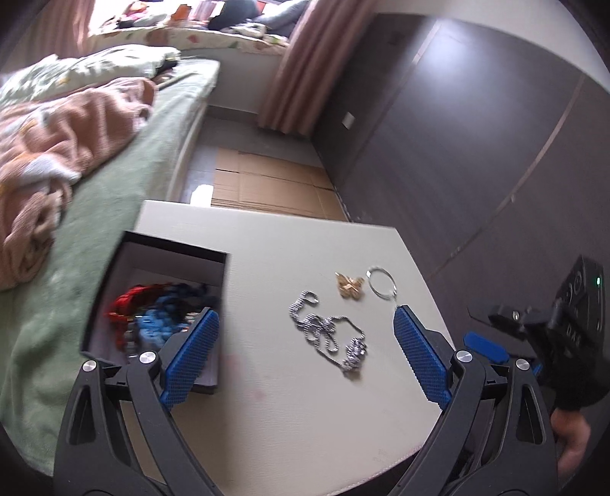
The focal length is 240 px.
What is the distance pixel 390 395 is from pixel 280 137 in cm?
171.3

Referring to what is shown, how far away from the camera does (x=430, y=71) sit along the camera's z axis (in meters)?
0.696

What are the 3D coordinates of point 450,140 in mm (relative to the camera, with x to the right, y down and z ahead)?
(524, -375, 662)

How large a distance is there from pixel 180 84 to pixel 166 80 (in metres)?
0.064

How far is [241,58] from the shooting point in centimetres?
116.1

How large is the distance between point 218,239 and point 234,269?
0.046 meters

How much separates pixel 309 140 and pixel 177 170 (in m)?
1.380

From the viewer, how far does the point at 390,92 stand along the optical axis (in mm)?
937

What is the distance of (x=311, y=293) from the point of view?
280mm

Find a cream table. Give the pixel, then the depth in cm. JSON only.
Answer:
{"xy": [289, 411], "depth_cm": 17.8}

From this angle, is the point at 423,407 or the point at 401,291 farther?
the point at 401,291

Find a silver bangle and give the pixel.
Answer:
(381,284)

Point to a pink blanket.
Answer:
[57,137]

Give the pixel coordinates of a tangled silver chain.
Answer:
(329, 336)

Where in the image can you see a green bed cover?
(95, 213)

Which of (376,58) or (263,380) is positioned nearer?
(263,380)

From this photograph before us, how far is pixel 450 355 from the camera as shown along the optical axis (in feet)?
0.237

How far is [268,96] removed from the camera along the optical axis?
51.81 inches

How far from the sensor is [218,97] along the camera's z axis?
135.1cm

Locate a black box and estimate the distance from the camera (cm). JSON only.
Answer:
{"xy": [114, 275], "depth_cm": 15.0}

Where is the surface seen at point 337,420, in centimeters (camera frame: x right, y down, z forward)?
(3.3, 17.6, 18.5)

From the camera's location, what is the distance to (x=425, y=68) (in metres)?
0.716

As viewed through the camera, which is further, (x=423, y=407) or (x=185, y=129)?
(x=185, y=129)
